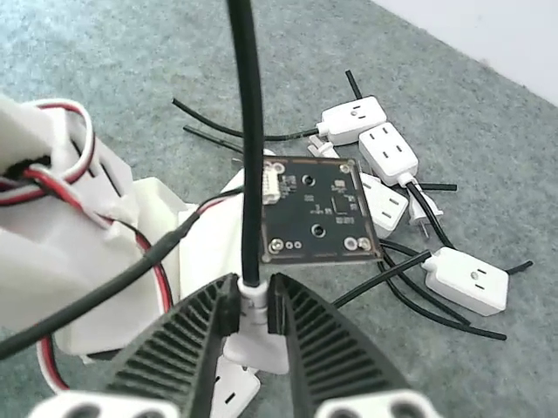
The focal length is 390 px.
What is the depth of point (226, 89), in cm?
34.1
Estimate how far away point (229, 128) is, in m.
0.319
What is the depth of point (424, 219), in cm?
29.9
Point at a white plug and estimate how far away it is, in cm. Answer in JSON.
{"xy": [464, 279], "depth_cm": 25.5}
